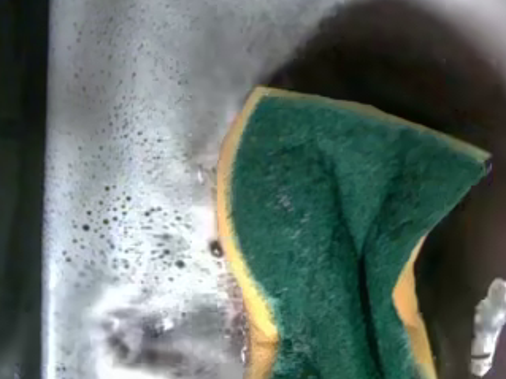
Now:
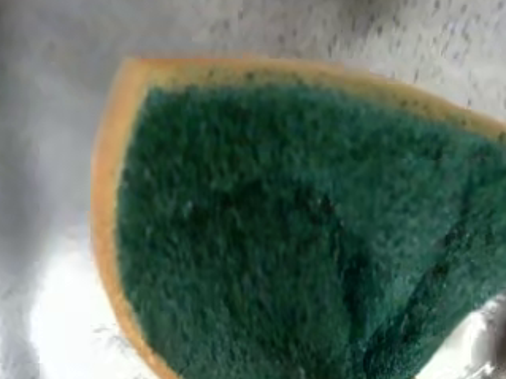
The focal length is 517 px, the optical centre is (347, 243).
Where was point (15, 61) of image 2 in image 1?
[138, 37]
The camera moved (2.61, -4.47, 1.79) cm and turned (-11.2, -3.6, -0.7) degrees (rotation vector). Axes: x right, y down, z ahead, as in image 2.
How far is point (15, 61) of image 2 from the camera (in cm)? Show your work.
In image 1: (138, 37)
Lens distortion: small
With the camera's turn undone = (138, 37) rotated by (11.2, 3.6, 0.7) degrees = (159, -87)
Parallax in y = -87 − 61 = -148 px
Pixels from centre = -87 − 243 = -330 px
Depth = (focal length × move down − pixels from centre × move ahead) / parallax = (517 × (-4.47) − (-330) × 1.79) / (-148) = (-2310.99 − (-590.7)) / (-148) = -1720.29 / (-148) = 11.6 cm
